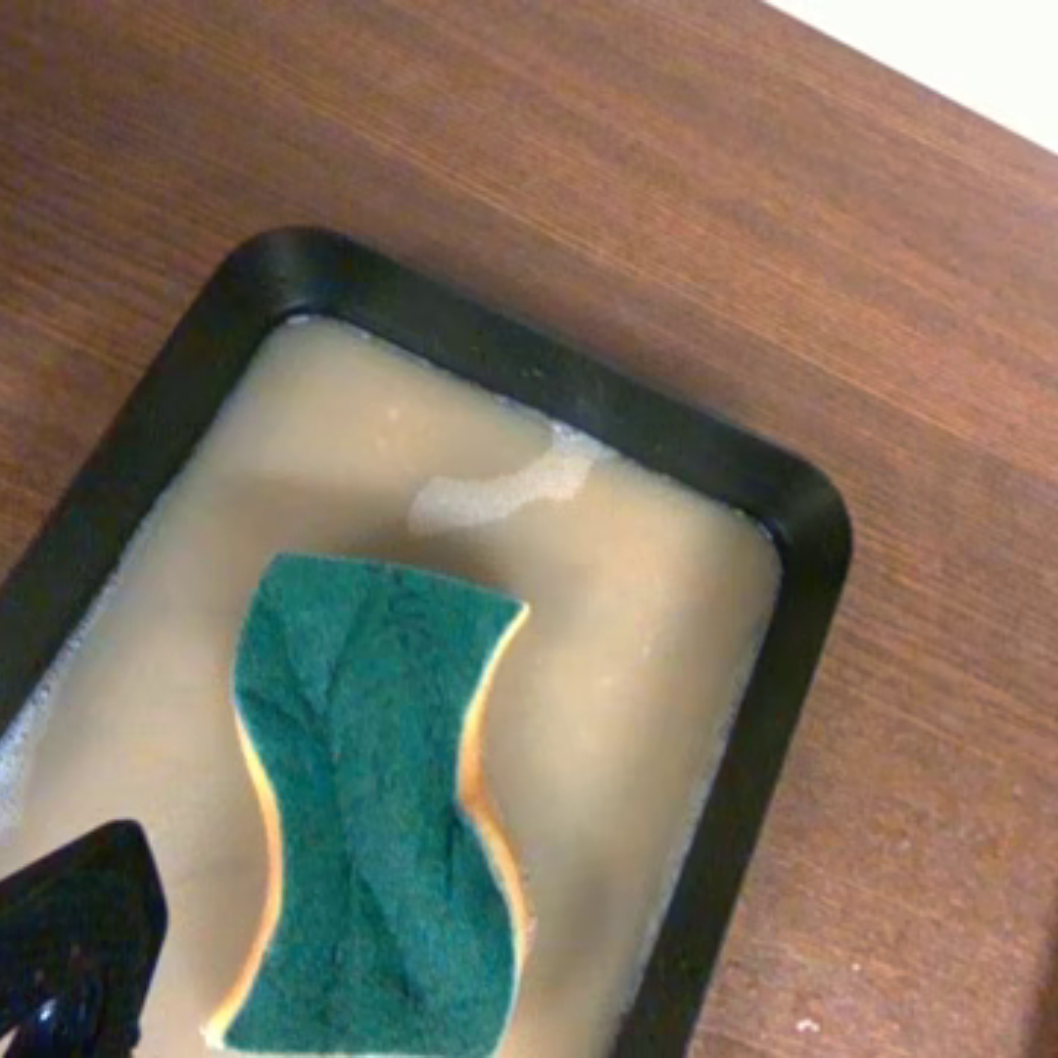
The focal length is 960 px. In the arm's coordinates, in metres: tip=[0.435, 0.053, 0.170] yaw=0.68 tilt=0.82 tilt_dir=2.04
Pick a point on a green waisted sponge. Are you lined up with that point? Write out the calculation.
Green waisted sponge: at (383, 968)
Going straight down, the gripper lands at: (494, 866)
Error right in the picture ≈ -0.024 m
Error up in the picture ≈ -0.023 m
Picture right, in the arm's axes = (cos(yaw), sin(yaw)) = (cos(0.68), sin(0.68)) = (0.778, 0.629)
Picture up, in the arm's axes = (-sin(yaw), cos(yaw)) = (-0.629, 0.778)
Move = error right × picture right + error up × picture up = -0.024 × (0.778, 0.629) + (-0.023) × (-0.629, 0.778) = (-0.004, -0.033) m
Goal = tip + move = (0.435, 0.053) + (-0.004, -0.033) = (0.431, 0.020) m
Length of the move = √((-0.004)² + (-0.033)²) = 0.033 m
Lined up (within 0.02 m)? 0.033 ≥ 0.02, so no
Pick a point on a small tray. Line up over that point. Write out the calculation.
Small tray: at (298, 274)
Going straight down, the gripper lands at: (494, 866)
Error right in the picture ≈ -0.066 m
Error up in the picture ≈ 0.162 m
Picture right, in the arm's axes = (cos(yaw), sin(yaw)) = (cos(0.68), sin(0.68)) = (0.778, 0.629)
Picture up, in the arm's axes = (-sin(yaw), cos(yaw)) = (-0.629, 0.778)
Move = error right × picture right + error up × picture up = -0.066 × (0.778, 0.629) + 0.162 × (-0.629, 0.778) = (-0.153, 0.085) m
Goal = tip + move = (0.435, 0.053) + (-0.153, 0.085) = (0.282, 0.138) m
Length of the move = √((-0.153)² + 0.085²) = 0.175 m
Lined up to begin with (within 0.02 m)? 0.175 ≥ 0.02, so no
